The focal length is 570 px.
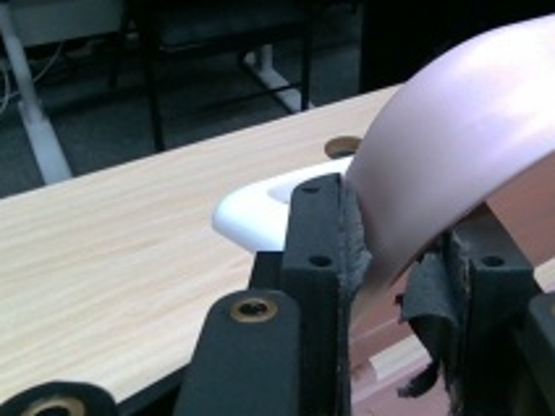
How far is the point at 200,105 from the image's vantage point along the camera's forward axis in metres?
1.820

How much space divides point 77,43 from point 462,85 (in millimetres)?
2015

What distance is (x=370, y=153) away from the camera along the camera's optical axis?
3.81 inches

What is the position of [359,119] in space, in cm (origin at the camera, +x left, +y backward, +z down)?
(-9.0, -60.4, -9.6)

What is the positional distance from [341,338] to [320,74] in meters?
1.989

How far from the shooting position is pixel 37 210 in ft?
1.609

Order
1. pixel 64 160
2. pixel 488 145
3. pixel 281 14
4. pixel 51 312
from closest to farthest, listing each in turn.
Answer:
pixel 488 145 → pixel 51 312 → pixel 281 14 → pixel 64 160

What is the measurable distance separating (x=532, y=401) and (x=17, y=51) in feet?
5.515

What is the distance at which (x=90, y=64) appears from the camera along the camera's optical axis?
1992mm

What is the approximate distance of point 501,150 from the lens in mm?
79

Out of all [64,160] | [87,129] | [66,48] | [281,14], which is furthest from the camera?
[66,48]

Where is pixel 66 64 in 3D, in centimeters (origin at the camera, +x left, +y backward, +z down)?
(68.2, -192.5, -47.3)

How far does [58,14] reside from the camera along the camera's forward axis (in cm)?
153.6

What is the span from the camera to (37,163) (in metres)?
1.541

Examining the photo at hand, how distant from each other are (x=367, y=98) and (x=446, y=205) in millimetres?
578

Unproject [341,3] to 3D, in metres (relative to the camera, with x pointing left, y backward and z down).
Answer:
(-0.292, -2.512, -0.916)

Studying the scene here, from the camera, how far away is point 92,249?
45.5 centimetres

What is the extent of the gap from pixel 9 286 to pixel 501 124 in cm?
41.7

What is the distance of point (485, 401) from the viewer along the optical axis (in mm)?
77

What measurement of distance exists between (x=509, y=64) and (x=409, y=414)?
7.60 inches

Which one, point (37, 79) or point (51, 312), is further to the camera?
point (37, 79)

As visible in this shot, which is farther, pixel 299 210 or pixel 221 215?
pixel 221 215

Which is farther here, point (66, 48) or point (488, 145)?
point (66, 48)
